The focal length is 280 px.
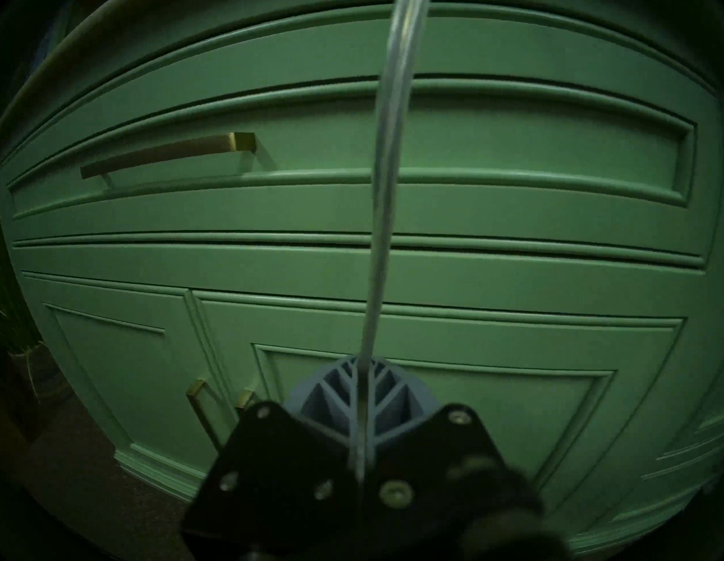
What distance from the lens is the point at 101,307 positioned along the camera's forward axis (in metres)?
0.27

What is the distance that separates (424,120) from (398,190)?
1.59 inches

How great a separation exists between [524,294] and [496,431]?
0.492 feet

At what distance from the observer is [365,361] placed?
0.350 ft

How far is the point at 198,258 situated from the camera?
0.685 ft

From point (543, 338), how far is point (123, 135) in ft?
1.13

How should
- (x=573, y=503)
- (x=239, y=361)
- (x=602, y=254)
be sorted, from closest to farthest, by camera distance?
(x=602, y=254) → (x=239, y=361) → (x=573, y=503)

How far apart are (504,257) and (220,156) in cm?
19.5

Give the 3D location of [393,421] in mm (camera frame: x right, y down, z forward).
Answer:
(11, 47, 91)

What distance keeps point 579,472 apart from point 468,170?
34.2 cm

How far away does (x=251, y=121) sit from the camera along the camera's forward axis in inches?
6.38

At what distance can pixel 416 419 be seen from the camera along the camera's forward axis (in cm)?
7.7

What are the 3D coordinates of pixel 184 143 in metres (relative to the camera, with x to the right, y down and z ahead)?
(-0.111, -0.086, 0.158)

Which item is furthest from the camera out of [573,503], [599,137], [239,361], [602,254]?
[573,503]

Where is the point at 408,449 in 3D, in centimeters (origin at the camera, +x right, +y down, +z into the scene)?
(1.2, 4.2, 6.6)

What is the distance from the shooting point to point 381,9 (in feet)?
0.39

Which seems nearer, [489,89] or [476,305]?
[489,89]

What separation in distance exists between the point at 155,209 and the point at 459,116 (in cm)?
22.2

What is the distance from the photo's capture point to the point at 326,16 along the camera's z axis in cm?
12.5

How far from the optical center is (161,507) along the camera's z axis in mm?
480

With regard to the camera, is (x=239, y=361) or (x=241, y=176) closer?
(x=241, y=176)

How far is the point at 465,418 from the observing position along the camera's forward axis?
0.07 metres

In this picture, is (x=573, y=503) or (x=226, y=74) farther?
(x=573, y=503)
